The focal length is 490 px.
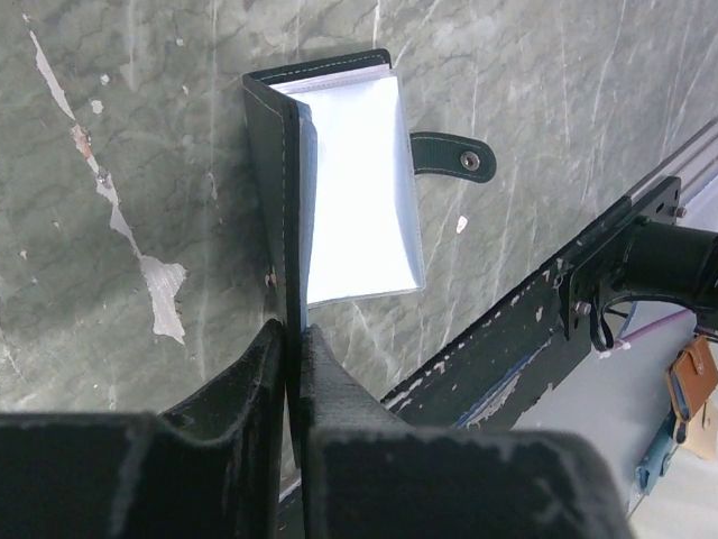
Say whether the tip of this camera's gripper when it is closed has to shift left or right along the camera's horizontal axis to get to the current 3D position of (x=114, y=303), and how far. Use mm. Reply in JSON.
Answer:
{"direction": "left", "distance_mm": 68}

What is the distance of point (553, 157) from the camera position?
0.34 m

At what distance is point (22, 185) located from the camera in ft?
0.46

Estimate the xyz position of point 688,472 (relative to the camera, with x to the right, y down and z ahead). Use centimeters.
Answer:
(53.2, 32.9, 82.7)

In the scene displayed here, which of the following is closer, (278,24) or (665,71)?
(278,24)

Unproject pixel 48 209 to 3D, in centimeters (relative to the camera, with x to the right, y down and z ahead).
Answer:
(-9.9, -1.9, 14.5)

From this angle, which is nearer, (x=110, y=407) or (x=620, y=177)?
(x=110, y=407)

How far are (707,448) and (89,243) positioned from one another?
83.8 centimetres

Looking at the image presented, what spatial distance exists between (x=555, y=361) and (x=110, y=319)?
359mm

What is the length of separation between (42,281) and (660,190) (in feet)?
1.65

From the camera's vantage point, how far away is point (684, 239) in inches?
15.83

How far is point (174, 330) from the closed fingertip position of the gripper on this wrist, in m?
0.07

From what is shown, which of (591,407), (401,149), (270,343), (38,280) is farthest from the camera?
(591,407)

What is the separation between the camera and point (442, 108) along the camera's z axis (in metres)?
0.25

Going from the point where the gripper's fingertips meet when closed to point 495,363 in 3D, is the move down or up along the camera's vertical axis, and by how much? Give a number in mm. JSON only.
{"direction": "down", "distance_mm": 49}

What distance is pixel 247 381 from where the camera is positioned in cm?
9.4

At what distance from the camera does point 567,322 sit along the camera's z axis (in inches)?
15.98

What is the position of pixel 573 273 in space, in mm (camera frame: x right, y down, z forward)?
(163, 3, 385)

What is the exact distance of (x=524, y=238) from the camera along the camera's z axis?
342 mm

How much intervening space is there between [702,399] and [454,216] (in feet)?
1.93

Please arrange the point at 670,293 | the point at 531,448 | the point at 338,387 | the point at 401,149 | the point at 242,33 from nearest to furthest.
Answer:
the point at 531,448 → the point at 338,387 → the point at 242,33 → the point at 401,149 → the point at 670,293

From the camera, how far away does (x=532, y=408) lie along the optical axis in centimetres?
41.4

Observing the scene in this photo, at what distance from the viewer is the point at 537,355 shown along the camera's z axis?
392mm

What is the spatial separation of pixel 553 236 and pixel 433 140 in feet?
0.56

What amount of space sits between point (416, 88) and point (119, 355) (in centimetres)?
18.0

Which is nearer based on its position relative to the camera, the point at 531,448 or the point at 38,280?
the point at 531,448

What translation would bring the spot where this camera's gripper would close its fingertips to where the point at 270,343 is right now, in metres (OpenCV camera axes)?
(-0.003, 0.000, -0.029)
